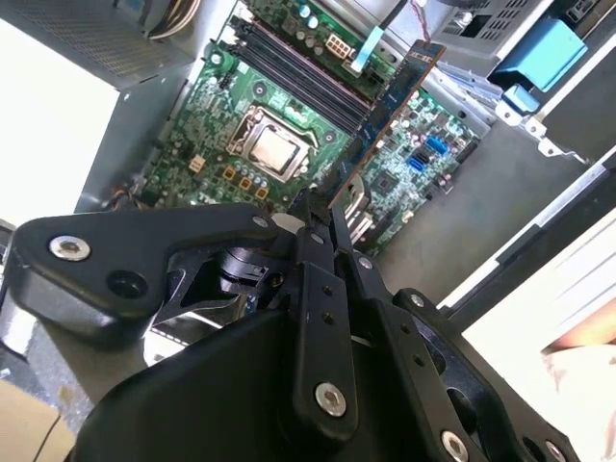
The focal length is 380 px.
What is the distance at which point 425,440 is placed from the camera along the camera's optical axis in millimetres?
62

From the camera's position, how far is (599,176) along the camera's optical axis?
20.9cm

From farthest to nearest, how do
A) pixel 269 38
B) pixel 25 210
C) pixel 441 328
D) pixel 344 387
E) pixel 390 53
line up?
pixel 390 53
pixel 269 38
pixel 25 210
pixel 441 328
pixel 344 387

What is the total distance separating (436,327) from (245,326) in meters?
0.055

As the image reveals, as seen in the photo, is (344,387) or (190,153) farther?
(190,153)

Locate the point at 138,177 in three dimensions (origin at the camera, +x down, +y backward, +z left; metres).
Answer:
(-0.052, -0.377, 0.168)

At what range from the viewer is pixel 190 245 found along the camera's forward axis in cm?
8.6

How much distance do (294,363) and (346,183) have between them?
0.099 metres

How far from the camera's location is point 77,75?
19.6cm

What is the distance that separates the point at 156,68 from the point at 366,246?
0.849 feet

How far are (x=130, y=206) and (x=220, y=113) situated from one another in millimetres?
120

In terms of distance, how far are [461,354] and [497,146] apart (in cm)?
28.9

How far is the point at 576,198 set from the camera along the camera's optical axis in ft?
0.710

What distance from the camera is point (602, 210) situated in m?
0.213

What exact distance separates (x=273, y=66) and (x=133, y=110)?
131mm

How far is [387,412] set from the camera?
0.073 metres

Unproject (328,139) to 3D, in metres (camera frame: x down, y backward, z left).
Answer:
(-0.085, -0.356, -0.020)

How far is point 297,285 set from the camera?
0.092 metres

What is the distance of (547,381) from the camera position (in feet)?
1.840

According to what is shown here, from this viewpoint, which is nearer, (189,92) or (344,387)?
(344,387)

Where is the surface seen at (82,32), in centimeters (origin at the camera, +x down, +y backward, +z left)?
(-12.1, -23.1, 13.8)

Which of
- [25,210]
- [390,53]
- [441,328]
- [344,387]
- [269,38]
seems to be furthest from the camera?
[390,53]

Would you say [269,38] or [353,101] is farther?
[353,101]
